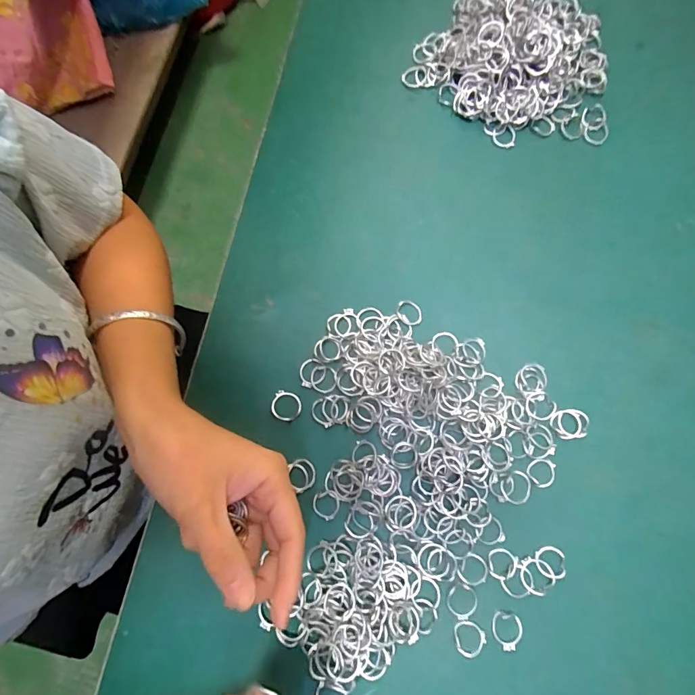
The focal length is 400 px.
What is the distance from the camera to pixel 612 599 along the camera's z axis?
0.27m

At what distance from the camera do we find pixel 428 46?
1.211 ft

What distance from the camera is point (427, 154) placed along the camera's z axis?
34.6 cm

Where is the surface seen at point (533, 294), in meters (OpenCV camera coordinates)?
(0.149, -0.043, 0.322)

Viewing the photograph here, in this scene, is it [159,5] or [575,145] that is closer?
[575,145]

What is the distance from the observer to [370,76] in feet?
1.20

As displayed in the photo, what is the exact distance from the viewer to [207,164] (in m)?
1.17

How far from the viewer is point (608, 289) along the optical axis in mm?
320

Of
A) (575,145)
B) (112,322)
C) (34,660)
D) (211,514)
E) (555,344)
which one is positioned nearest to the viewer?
(211,514)

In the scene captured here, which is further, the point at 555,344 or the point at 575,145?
the point at 575,145

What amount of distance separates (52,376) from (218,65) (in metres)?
1.34

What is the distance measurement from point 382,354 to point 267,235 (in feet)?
0.46

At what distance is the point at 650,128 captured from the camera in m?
0.35

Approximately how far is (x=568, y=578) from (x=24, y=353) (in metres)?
0.36

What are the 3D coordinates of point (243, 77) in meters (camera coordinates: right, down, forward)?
(-0.312, -0.811, 1.204)

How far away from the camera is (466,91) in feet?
1.14

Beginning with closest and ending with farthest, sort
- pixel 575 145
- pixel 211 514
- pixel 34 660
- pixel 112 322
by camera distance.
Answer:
pixel 211 514 < pixel 112 322 < pixel 575 145 < pixel 34 660

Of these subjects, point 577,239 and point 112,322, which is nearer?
point 112,322

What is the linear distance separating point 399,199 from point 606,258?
0.17 m

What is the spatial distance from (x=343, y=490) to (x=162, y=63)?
1.21 m

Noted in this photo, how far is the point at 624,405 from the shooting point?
11.87 inches

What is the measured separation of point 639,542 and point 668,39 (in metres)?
0.43

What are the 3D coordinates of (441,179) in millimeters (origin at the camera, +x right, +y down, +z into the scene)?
(80, -142, 340)
